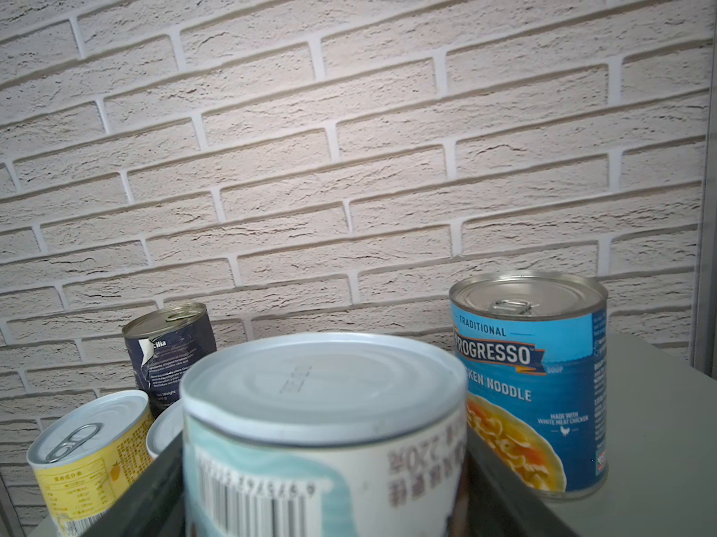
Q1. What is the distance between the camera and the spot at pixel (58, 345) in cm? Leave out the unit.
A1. 47.9

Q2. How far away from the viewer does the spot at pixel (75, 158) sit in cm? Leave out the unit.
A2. 39.4

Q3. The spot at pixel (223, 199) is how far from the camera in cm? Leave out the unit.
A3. 40.5

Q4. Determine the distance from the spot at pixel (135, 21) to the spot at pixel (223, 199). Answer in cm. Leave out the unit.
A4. 23.2

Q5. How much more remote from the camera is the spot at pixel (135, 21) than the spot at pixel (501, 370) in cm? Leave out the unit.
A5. 15.8

